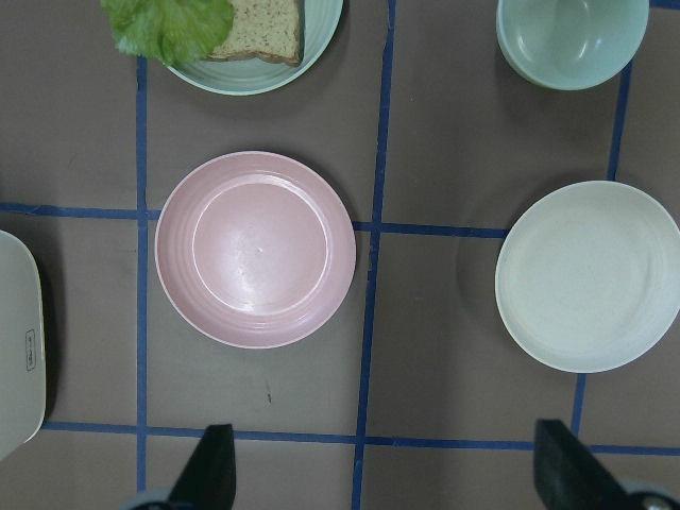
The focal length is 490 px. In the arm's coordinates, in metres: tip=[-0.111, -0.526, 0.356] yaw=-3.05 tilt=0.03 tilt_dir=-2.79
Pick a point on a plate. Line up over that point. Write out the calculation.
Plate: at (589, 266)
Going straight down, the gripper lands at: (346, 276)
Gap right in the image ≈ 0.257 m
Gap up in the image ≈ 0.004 m
Image right, in the arm's axes = (cos(yaw), sin(yaw)) = (cos(-3.05), sin(-3.05)) = (-0.996, -0.091)
Image up, in the arm's axes = (-sin(yaw), cos(yaw)) = (0.091, -0.996)
Move = gap right × image right + gap up × image up = 0.257 × (-0.996, -0.091) + 0.004 × (0.091, -0.996) = (-0.256, -0.027) m
Goal = tip + move = (-0.111, -0.526) + (-0.256, -0.027) = (-0.367, -0.553) m
Distance to move = √((-0.256)² + (-0.027)²) = 0.257 m
Already lined up (within 0.02 m)? 0.257 ≥ 0.02, so no
